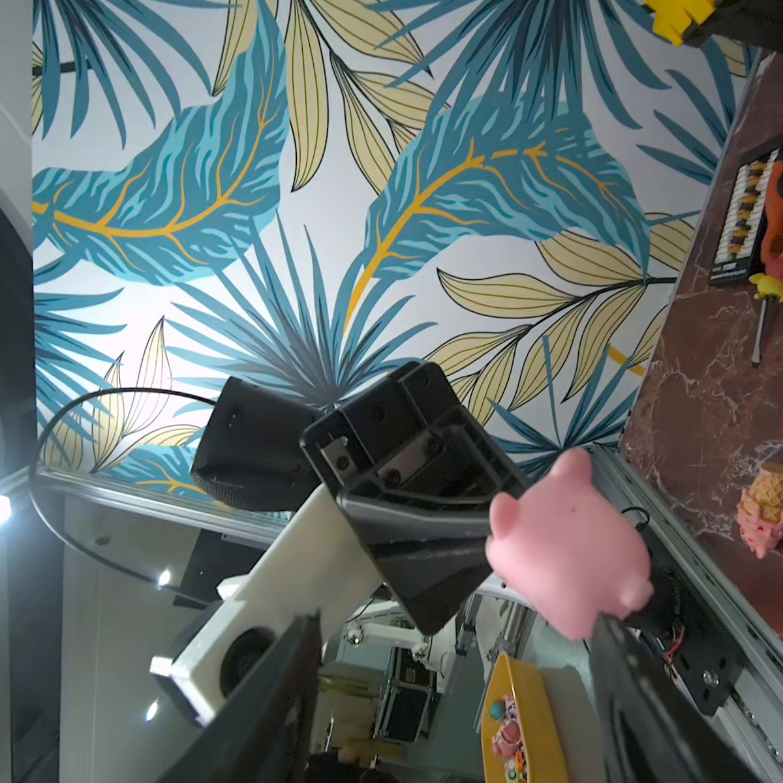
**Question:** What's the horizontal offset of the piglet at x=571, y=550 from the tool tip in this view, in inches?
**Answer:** For the piglet at x=571, y=550: 1.1in to the right.

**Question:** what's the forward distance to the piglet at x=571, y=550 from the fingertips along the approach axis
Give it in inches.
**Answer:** Still 0.6in.

